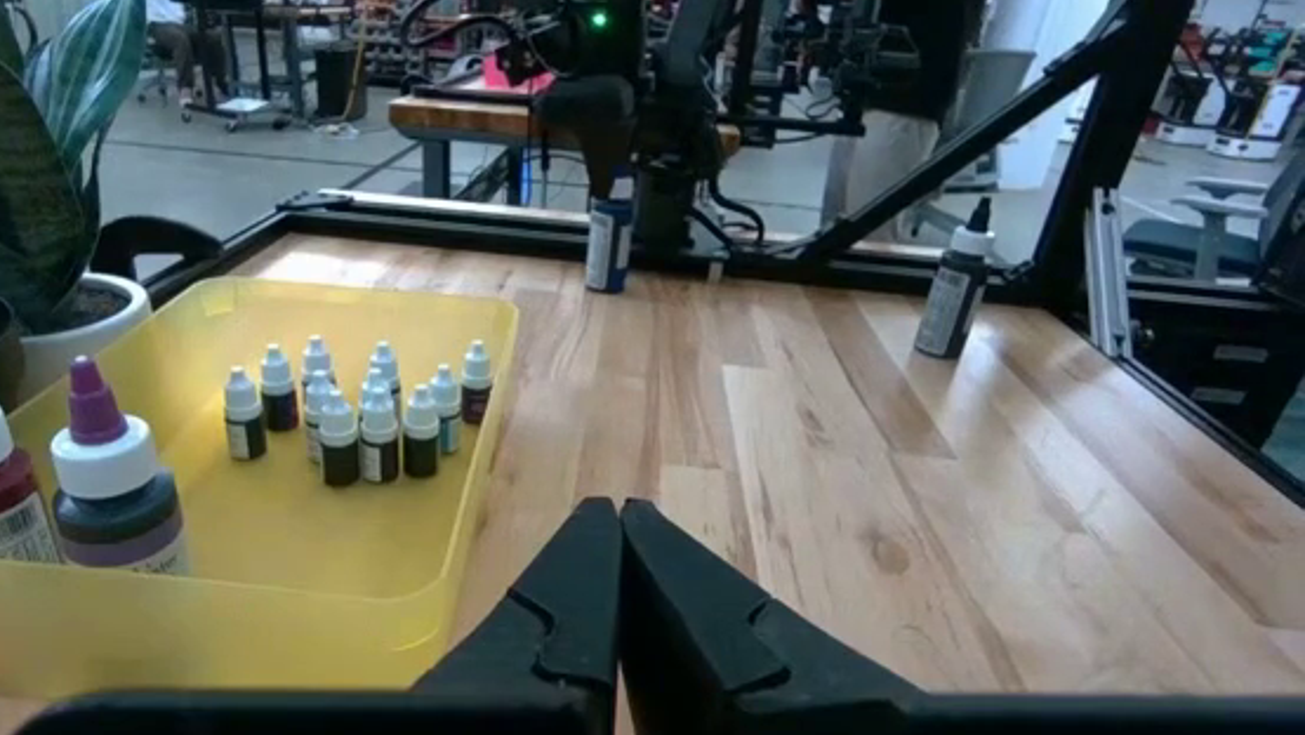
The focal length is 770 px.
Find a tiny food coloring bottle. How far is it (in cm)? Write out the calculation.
Location: (281, 401)
Endpoints: (280, 347), (280, 429)
Apparent span = 429 - 347 = 82 px
True span ~ 4.6 cm
Depth = focal length * true span / apparent span = 770 * 4.6 / 82 = 43.2 cm
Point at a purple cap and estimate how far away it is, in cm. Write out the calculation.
Location: (97, 425)
Endpoints: (97, 368), (97, 444)
Apparent span = 444 - 368 = 76 px
True span ~ 2.2 cm
Depth = focal length * true span / apparent span = 770 * 2.2 / 76 = 22.3 cm
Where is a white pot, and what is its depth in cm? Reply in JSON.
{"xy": [50, 349], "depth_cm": 34.1}
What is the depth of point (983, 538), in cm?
37.7
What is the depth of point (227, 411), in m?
0.384
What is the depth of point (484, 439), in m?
0.332
